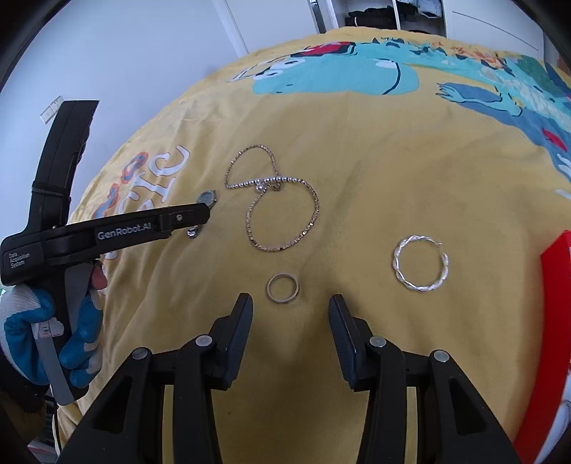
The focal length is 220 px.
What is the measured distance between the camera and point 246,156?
8.86 inches

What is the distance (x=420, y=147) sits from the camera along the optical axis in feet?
0.54

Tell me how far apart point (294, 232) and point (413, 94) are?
0.26 meters

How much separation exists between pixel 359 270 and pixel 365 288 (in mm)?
12

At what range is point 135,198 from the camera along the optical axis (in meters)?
0.26

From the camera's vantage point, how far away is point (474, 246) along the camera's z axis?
11.2cm

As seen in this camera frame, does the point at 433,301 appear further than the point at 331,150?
No

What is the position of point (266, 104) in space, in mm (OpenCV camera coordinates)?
(-36, -209, 283)

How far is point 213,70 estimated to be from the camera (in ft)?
4.75

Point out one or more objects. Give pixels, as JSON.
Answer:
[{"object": "small plain ring", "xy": [283, 288]}, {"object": "twisted silver hoop", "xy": [420, 264]}]

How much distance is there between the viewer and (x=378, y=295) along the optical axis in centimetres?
12.0

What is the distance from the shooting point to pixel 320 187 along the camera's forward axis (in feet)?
0.56

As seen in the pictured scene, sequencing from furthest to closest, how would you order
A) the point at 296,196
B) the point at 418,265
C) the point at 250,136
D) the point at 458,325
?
the point at 250,136 > the point at 296,196 > the point at 418,265 > the point at 458,325

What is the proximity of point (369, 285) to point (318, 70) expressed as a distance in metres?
0.41

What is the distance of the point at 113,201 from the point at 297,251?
34.7cm

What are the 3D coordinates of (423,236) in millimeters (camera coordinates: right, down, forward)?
(89, -4, 129)

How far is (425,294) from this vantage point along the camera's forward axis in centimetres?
11.1

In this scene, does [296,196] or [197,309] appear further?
[296,196]
